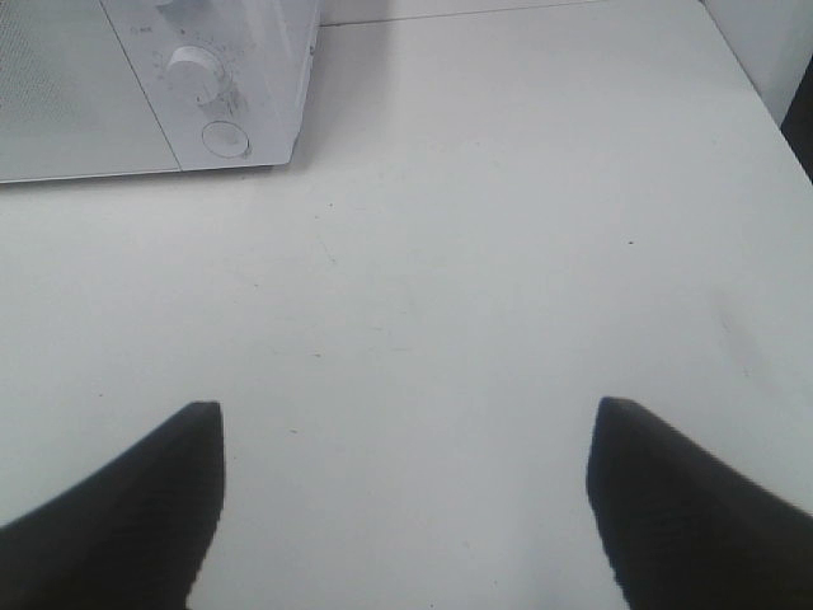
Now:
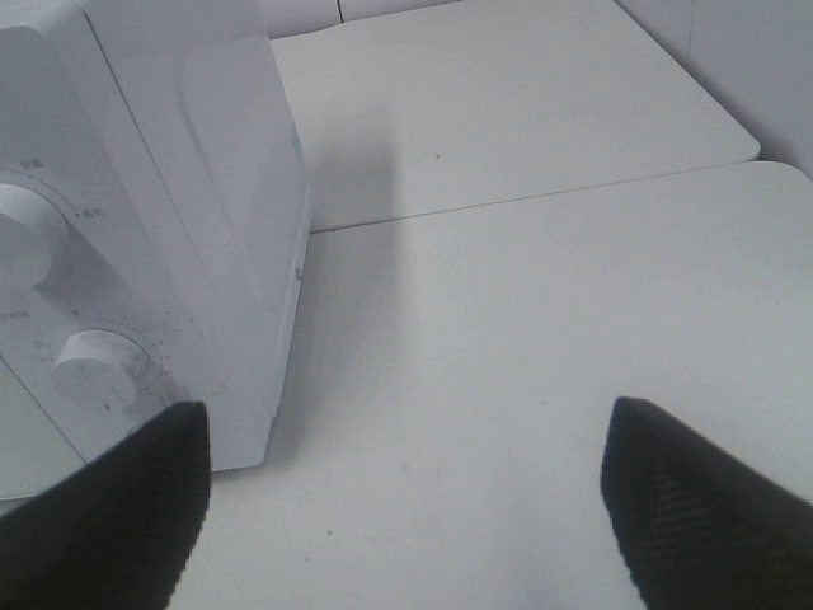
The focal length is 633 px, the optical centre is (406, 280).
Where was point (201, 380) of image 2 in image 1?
[255, 92]
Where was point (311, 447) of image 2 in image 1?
[320, 163]
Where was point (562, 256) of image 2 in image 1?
[512, 56]
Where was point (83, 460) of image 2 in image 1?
[171, 147]
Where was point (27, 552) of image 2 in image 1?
on the gripper
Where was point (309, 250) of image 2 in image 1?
[319, 38]
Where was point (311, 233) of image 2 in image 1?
[321, 25]
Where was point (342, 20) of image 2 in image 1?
out of view
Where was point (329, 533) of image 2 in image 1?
[331, 207]
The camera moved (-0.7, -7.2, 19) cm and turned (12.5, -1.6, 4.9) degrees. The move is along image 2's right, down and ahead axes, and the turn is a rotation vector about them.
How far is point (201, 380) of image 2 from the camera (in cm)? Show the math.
Match in image 1: (255, 92)
Lens distortion: small
Corrected for the turn = (255, 92) rotated by (-12.5, 1.6, -4.9) degrees = (270, 248)
Shift in y = 248 - 380 = -132 px
Pixels from centre = 248 - 280 = -32 px
Depth = (focal length × move down - pixels from centre × move ahead) / shift = (633 × (-7.2) - (-32) × 19) / (-132) = (-4557.6 - (-608)) / (-132) = -3949.6 / (-132) = 29.9 cm
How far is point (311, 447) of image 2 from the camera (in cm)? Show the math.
Match in image 1: (320, 163)
Lens distortion: small
Corrected for the turn = (320, 163) rotated by (-12.5, 1.6, -4.9) degrees = (335, 309)
Shift in y = 309 - 447 = -138 px
Pixels from centre = 309 - 280 = 29 px
Depth = (focal length × move down - pixels from centre × move ahead) / shift = (633 × (-7.2) - 29 × 19) / (-138) = (-4557.6 - 551) / (-138) = -5108.6 / (-138) = 37.0 cm
